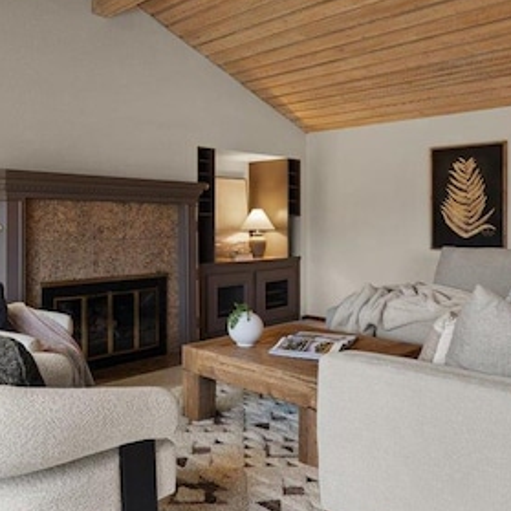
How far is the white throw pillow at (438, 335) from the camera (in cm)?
220.1
